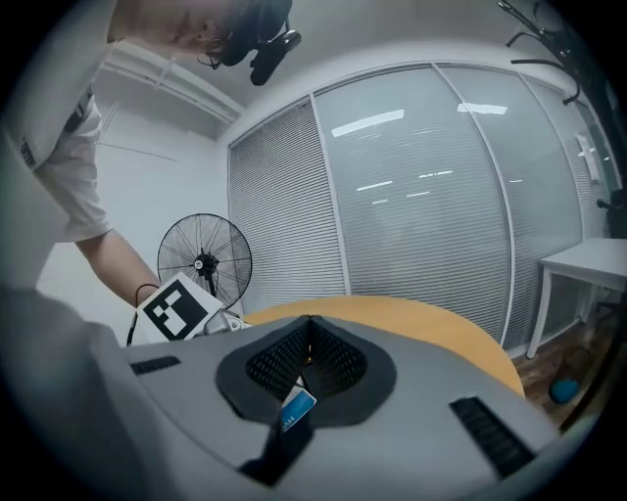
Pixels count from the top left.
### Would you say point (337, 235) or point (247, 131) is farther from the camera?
point (247, 131)

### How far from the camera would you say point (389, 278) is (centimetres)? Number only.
81.8

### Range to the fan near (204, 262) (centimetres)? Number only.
93.3

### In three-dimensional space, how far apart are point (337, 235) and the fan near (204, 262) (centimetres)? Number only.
96.9

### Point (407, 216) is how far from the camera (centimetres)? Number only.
76.2

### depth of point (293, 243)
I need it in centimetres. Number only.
108.7

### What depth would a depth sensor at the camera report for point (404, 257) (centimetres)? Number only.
78.0

